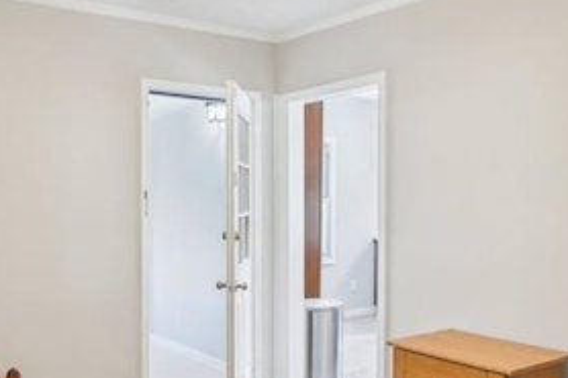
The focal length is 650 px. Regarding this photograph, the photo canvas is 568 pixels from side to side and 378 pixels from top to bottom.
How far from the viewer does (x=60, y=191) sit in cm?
350

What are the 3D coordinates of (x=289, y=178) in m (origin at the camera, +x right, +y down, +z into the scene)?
(0.01, -0.07, 4.49)

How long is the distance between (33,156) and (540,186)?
8.27 feet

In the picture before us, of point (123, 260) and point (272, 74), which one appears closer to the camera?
point (123, 260)

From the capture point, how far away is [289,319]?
4513 millimetres

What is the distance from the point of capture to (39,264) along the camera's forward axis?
134 inches

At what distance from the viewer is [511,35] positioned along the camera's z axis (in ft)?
11.1

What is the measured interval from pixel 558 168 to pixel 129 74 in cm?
228

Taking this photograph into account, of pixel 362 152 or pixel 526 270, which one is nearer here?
pixel 526 270

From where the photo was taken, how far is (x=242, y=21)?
4.16 meters

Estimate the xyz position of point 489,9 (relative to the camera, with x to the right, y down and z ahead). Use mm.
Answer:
(971, -882, 3452)

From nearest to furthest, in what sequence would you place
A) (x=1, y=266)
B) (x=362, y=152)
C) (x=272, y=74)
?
(x=1, y=266) → (x=272, y=74) → (x=362, y=152)

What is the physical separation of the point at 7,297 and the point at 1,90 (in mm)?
1116

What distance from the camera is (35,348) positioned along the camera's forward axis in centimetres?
339

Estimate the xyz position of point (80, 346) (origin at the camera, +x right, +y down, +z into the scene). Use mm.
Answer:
(-1167, 907, 3585)

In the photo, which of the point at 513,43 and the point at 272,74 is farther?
the point at 272,74

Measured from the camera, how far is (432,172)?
12.1ft

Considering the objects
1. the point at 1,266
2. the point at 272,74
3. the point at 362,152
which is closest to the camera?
the point at 1,266

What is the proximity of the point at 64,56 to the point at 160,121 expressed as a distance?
244 cm

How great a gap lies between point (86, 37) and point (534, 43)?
7.51ft

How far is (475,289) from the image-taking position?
3.50m

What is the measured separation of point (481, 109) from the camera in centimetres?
349

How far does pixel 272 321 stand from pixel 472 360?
72.8 inches
